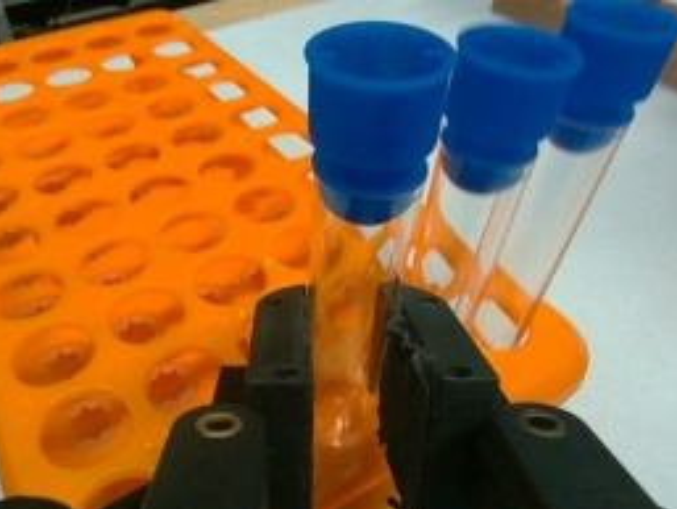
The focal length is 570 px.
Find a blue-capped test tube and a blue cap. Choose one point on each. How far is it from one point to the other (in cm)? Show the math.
Blue-capped test tube: at (622, 32), depth: about 8.1 cm
Blue cap: at (380, 61), depth: about 5.8 cm
Offset in the image plane: about 4.1 cm
Depth offset = 8.1 - 5.8 = 2.3 cm
Total distance = sqrt(offset in the image plane^2 + depth offset^2) = sqrt(4.1^2 + 2.3^2) = 4.7 cm
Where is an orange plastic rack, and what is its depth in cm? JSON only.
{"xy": [104, 151], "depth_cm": 18.6}
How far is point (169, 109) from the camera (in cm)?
20.7
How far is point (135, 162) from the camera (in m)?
0.185
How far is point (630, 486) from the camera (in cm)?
6.1
